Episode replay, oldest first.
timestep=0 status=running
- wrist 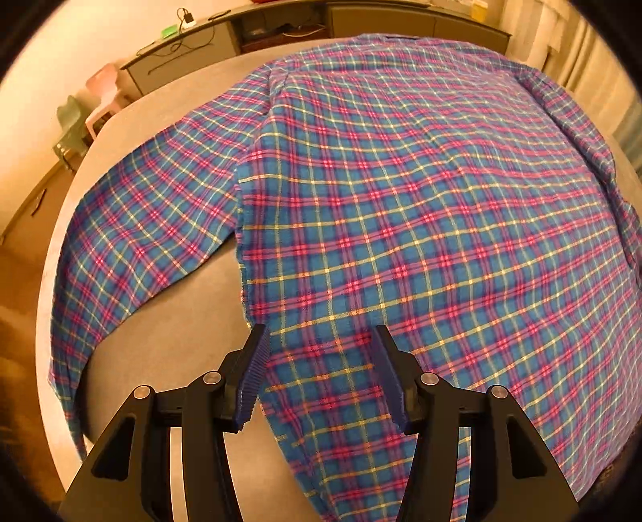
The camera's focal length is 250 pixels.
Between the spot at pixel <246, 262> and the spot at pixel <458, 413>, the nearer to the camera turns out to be the spot at pixel <458, 413>.
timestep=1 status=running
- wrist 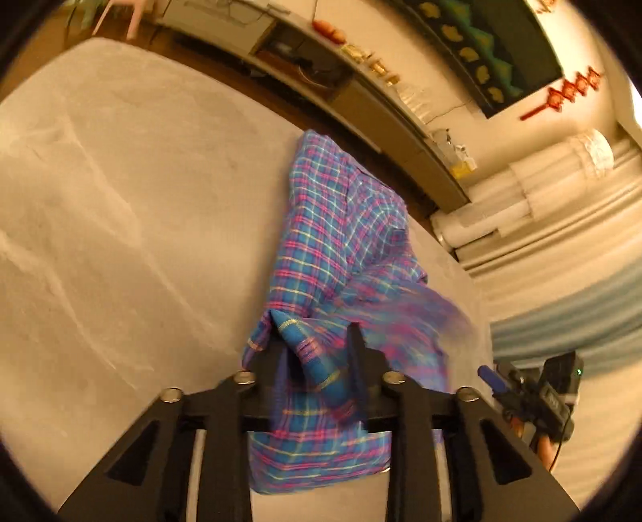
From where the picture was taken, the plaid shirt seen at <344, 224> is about 0.27 m away.
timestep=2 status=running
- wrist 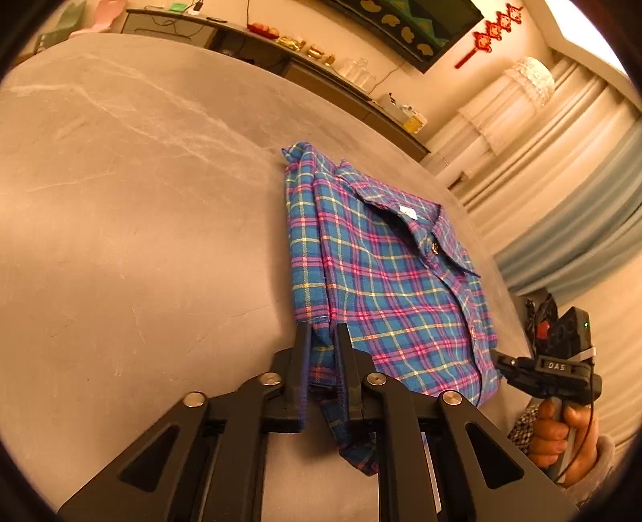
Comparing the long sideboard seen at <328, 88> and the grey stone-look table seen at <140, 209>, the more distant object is the long sideboard.
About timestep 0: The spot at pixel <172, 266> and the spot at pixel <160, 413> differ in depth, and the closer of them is the spot at pixel <160, 413>.
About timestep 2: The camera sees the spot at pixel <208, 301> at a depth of 0.12 m.
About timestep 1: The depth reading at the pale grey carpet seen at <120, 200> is 0.16 m.
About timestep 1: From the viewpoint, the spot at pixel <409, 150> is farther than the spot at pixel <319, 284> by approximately 1.04 m.
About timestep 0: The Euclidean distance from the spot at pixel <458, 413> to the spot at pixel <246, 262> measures 0.13 m.
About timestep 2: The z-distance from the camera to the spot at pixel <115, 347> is 0.08 m.
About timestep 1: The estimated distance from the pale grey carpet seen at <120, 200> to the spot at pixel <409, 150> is 1.45 m.
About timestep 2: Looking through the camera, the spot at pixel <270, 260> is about 0.15 m away.
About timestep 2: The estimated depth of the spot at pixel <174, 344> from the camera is 0.09 m.
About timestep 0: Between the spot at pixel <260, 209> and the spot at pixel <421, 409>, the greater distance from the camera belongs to the spot at pixel <260, 209>.
